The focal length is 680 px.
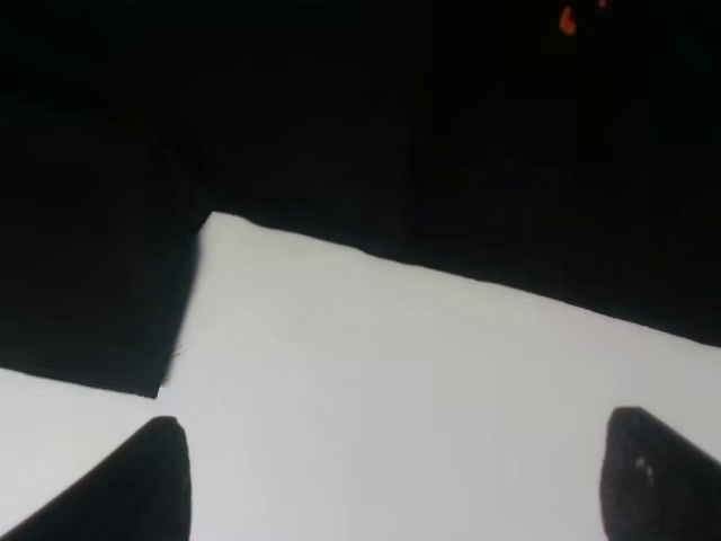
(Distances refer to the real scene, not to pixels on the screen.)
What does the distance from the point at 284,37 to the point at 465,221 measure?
0.305 feet

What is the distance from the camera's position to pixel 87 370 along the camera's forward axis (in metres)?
0.273

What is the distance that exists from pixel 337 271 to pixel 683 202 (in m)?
0.127

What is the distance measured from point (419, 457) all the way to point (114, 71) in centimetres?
18.5

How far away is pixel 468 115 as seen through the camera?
9.72 inches

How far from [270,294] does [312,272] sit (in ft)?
0.061

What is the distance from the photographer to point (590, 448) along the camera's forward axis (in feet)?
0.867

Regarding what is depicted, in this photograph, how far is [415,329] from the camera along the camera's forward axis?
10.28 inches

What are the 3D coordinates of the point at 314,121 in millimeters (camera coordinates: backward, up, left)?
(-249, 53, 16)

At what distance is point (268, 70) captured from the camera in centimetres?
24.8

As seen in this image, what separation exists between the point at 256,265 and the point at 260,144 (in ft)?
0.149

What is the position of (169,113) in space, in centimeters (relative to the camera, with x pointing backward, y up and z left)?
(-25.4, 5.7, 7.0)

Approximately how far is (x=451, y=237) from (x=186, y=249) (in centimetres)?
10.1

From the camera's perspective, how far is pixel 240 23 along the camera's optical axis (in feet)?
0.809

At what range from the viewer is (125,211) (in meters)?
0.262

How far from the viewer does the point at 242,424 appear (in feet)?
0.890

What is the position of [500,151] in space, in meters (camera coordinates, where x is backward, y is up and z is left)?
(-0.249, 0.042, -0.051)

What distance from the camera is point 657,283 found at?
253mm
